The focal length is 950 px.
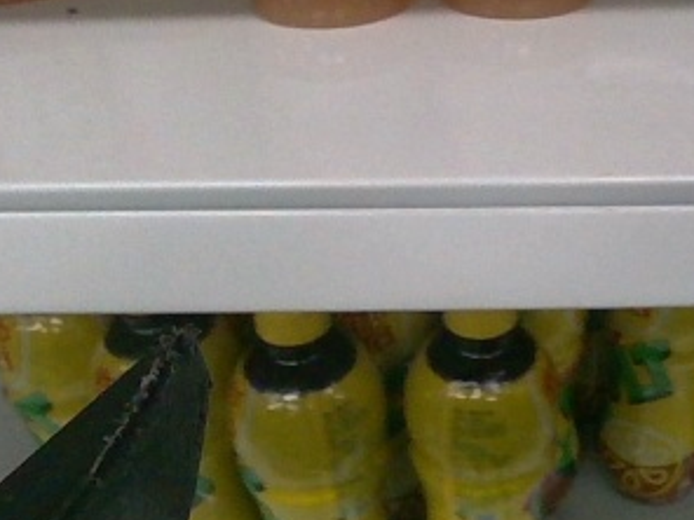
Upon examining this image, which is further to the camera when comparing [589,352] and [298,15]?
[589,352]

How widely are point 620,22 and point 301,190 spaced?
160 mm

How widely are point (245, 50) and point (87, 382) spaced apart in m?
0.202

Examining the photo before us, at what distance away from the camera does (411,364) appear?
0.415 metres

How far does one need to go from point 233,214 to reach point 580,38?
152mm

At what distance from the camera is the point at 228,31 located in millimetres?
362

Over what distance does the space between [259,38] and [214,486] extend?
219 mm

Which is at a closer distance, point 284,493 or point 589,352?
point 284,493

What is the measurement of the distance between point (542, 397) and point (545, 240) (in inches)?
5.98

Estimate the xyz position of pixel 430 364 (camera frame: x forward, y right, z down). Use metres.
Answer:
(0.402, 0.035, 0.043)

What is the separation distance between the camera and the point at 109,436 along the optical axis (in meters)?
0.087

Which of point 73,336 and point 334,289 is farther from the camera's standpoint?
point 73,336

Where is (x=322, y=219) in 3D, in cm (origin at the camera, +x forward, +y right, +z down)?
(26.5, -0.6, -1.1)

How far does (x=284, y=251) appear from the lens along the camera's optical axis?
0.270 metres

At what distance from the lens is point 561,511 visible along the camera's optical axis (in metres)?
0.535

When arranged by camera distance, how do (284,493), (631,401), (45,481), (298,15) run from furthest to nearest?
1. (631,401)
2. (284,493)
3. (298,15)
4. (45,481)

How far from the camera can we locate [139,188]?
27.2 centimetres

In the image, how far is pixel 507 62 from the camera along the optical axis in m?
0.323

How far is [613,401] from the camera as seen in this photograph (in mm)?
502

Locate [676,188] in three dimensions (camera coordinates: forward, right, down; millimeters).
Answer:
(249, 90, -19)

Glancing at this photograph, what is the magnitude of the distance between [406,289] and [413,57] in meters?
0.101

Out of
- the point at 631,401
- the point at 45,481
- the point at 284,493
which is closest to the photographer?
the point at 45,481

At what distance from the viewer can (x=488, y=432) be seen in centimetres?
38.8
